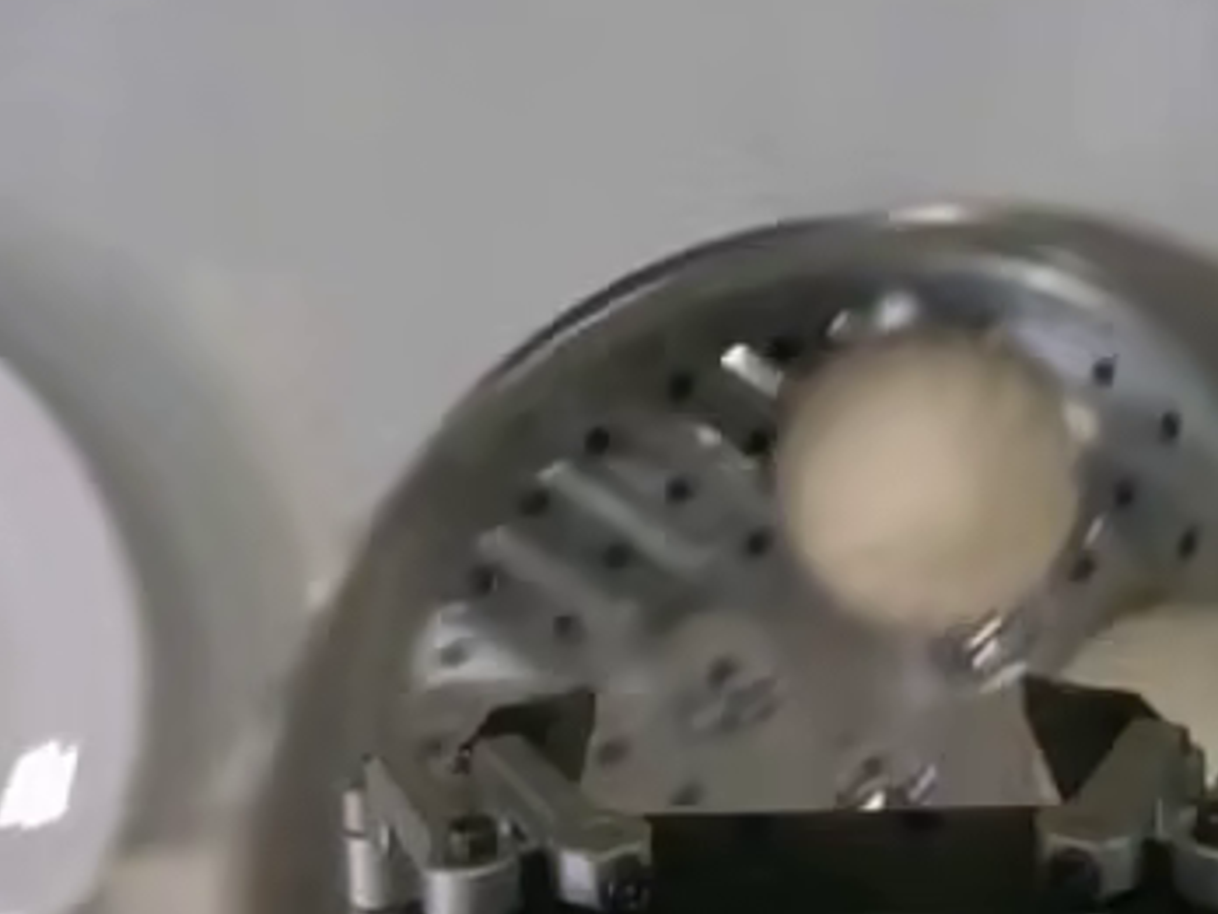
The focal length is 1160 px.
Q: how wide would u say the baozi is
Use millimetres. A rough figure will do. Reply in plain English.
A: I'd say 73 mm.
Q: what is distance of the baozi to the camera
Use millimetres. A rough figure will do. Reply in plain English.
A: Roughly 259 mm.
